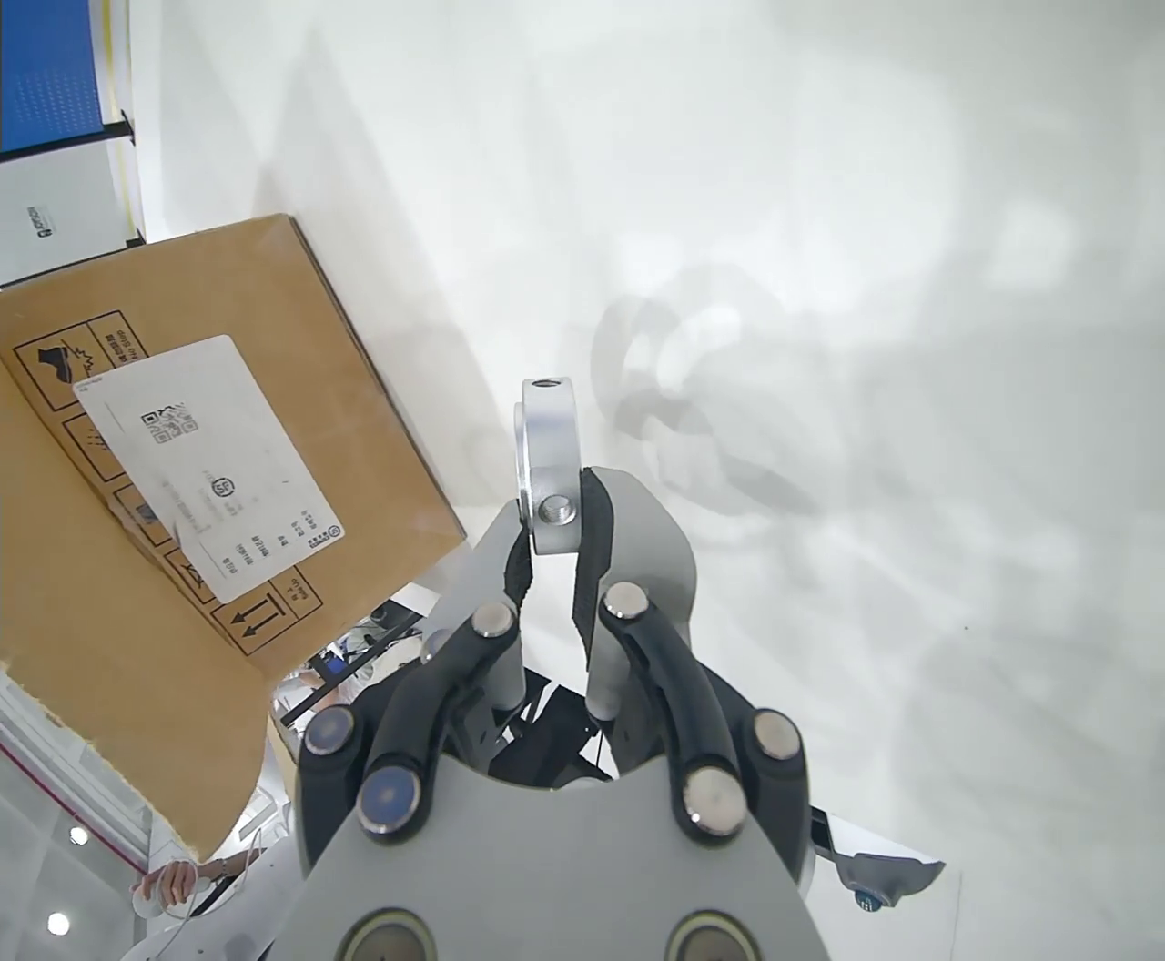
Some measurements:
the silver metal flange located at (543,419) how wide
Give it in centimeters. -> Around 1.6 cm, I'd say.
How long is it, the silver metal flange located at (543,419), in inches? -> It's about 1.8 in long.
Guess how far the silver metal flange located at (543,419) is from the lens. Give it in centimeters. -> About 11.3 cm.
